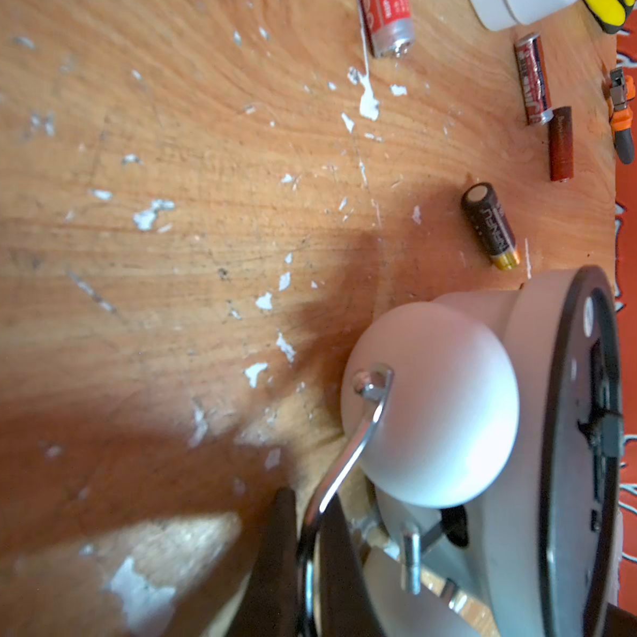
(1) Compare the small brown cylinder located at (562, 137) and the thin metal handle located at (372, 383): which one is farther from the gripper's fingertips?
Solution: the small brown cylinder
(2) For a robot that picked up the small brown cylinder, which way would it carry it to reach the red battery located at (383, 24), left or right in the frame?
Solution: left
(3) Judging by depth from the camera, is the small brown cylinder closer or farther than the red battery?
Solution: farther
